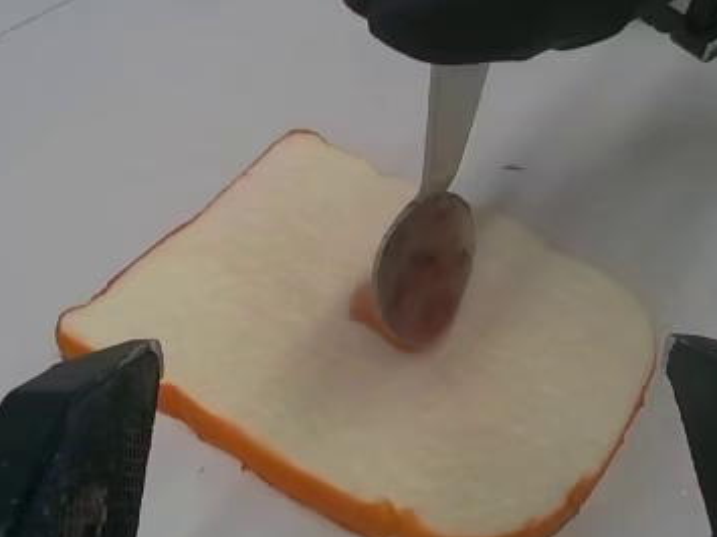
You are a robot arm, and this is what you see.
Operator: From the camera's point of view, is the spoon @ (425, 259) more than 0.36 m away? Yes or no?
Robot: No.
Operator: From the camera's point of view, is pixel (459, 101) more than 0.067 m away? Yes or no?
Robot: Yes.
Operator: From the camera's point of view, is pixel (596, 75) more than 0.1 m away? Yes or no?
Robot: Yes.
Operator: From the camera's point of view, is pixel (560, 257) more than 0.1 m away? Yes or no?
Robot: Yes.
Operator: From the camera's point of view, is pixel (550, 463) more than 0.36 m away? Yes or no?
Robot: No.
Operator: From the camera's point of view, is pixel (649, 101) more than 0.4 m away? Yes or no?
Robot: No.
